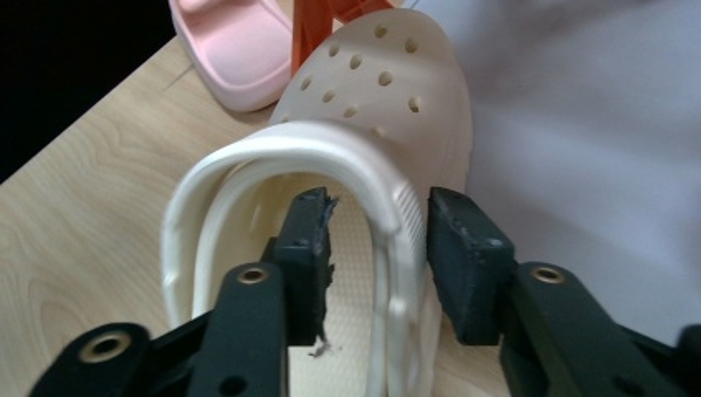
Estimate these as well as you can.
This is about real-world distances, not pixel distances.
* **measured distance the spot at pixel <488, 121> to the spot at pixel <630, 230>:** 95mm
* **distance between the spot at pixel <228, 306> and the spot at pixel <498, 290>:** 53mm
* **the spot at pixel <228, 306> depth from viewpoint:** 63mm
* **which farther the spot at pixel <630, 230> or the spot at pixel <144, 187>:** the spot at pixel <144, 187>
